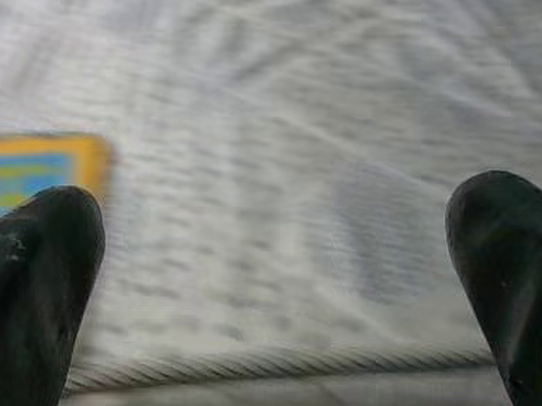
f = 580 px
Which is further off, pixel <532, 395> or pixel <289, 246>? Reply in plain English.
Pixel <289, 246> is further.
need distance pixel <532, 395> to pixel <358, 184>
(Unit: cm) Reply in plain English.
It comes to 26.3 centimeters.
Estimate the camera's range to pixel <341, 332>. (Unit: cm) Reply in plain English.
Somewhere near 26.4 centimeters.
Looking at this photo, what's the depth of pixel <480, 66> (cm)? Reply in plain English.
The depth is 45.6 centimeters.
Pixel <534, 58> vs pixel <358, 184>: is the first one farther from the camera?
yes
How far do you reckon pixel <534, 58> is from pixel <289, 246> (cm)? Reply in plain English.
Roughly 30.4 centimeters.
